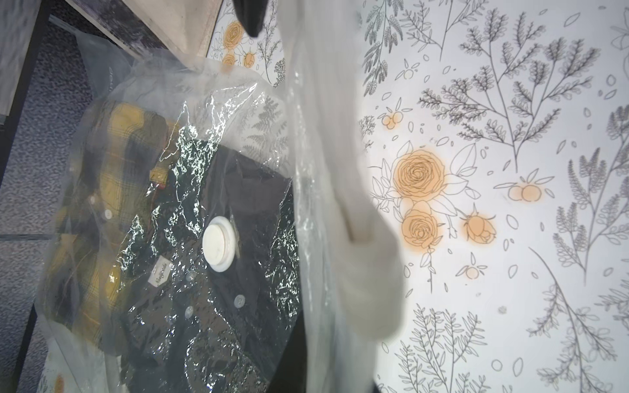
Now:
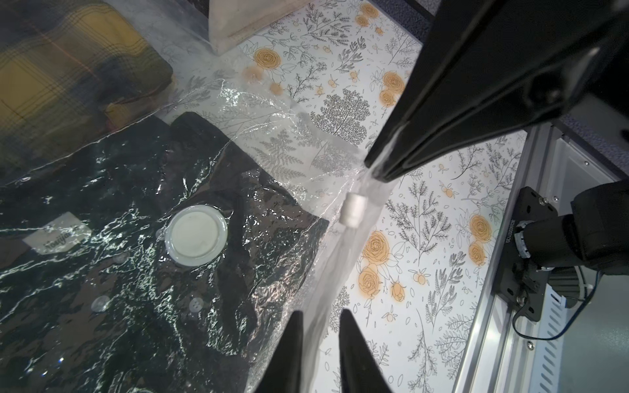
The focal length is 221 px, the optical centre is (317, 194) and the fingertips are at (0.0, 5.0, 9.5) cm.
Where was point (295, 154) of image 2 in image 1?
[282, 117]
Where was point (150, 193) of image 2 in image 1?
[188, 225]
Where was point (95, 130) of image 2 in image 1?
[152, 194]
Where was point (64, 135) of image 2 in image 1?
[139, 209]
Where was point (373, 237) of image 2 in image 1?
[411, 163]
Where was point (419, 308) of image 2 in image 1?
[535, 244]
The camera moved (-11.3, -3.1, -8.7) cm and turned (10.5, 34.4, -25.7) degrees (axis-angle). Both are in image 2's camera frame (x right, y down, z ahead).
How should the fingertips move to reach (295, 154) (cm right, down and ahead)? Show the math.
Match in image 1: (282, 117)
Lens distortion: small
With the camera's turn undone = (282, 117) rotated by (-10.5, -34.4, 25.7) degrees = (165, 103)
Parallax in x = 165 - 295 = -130 px
Pixels from centre = 165 - 317 = -152 px
Depth = (focal length × move right - pixels from centre × move ahead) / parallax = (221 × (-11.3) - (-152) × (-8.7)) / (-130) = (-2497.3 - 1322.4) / (-130) = -3819.7 / (-130) = 29.4 cm
Right of the camera ≈ -3.0 cm
Down from the camera ≈ -5.0 cm
Offset = (right, down, depth) - fingertips = (-3.0, -5.0, 29.4) - (0.0, 5.0, 9.5) = (-3.0, -10.0, 19.9) cm
If I closed now, would that point be between the fingertips? no
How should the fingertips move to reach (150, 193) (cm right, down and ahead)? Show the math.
Match in image 1: (188, 225)
Lens distortion: small
With the camera's turn undone = (188, 225) rotated by (-10.5, -34.4, 25.7) degrees = (-173, 145)
Parallax in x = -173 - 150 = -323 px
Pixels from centre = -173 - 317 = -490 px
Depth = (focal length × move right - pixels from centre × move ahead) / parallax = (221 × (-11.3) - (-490) × (-8.7)) / (-323) = (-2497.3 - 4263) / (-323) = -6760.3 / (-323) = 20.9 cm
Right of the camera = (x - centre x) × depth / focal length = (150 - 317) × 20.9 / 221 = -15.8 cm
Down from the camera = (y - centre y) × depth / focal length = (193 - 194) × 20.9 / 221 = -0.1 cm
Offset = (right, down, depth) - fingertips = (-15.8, -0.1, 20.9) - (0.0, 5.0, 9.5) = (-15.8, -5.1, 11.4) cm
If I closed now, would that point be between the fingertips? no
